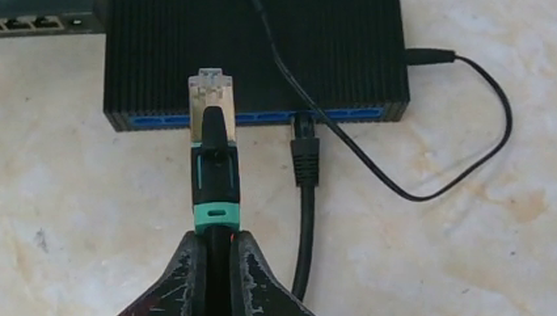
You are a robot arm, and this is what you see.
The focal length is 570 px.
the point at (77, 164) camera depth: 27.4 cm
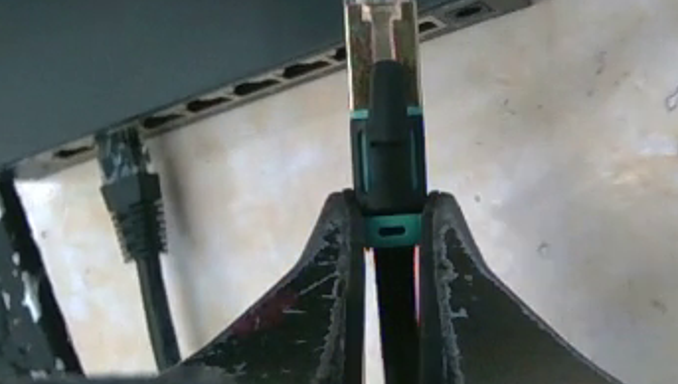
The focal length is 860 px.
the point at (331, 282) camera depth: 10.5 cm
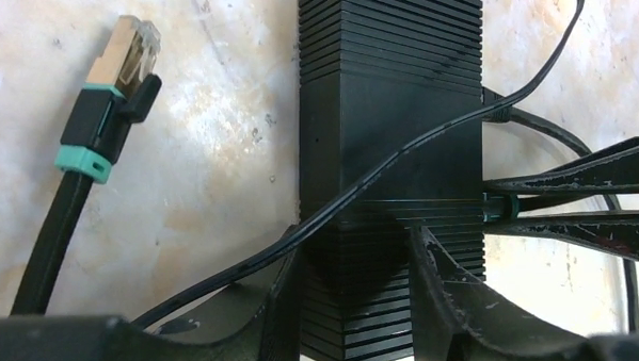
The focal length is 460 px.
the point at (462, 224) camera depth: 16.0 cm
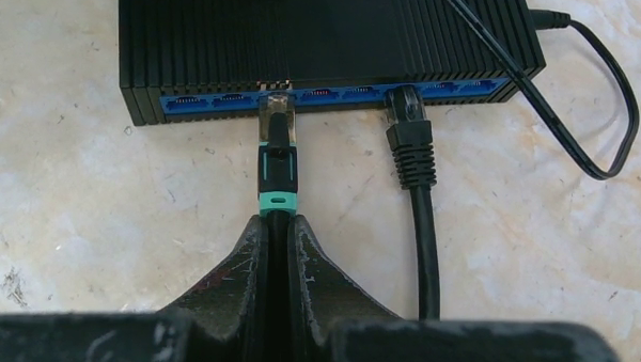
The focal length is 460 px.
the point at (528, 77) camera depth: 16.2 cm
